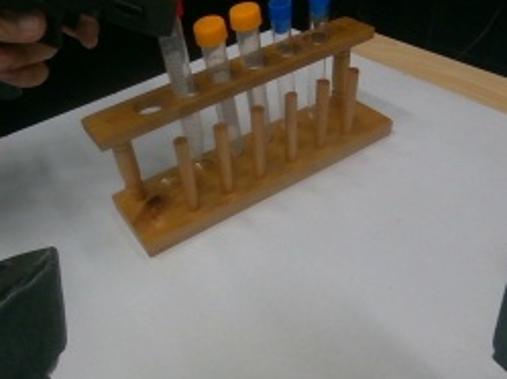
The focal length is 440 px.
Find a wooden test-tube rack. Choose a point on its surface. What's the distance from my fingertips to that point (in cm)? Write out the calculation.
Where the fingertips would meet: pixel (268, 274), depth ~ 11.2 cm
Wooden test-tube rack: pixel (182, 200), depth ~ 33.8 cm
Forward = object depth - fingertip depth = 33.8 - 11.2 = 22.6 cm
Right of the fingertips ~ -4.7 cm
Down from the fingertips ~ -3.9 cm
Total distance = sqrt(forward**2 + right**2 + down**2) = sqrt(22.6**2 + (-4.7)**2 + (-3.9)**2) = 23.4 cm
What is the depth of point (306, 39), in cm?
34.8
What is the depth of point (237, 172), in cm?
35.3
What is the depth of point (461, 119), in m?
0.399
